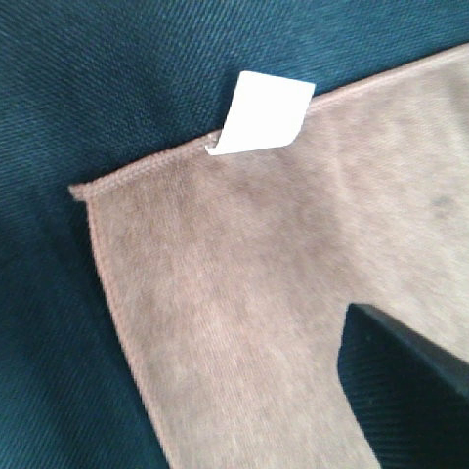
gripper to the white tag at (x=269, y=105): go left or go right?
right
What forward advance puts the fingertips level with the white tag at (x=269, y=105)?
about 0.069 m
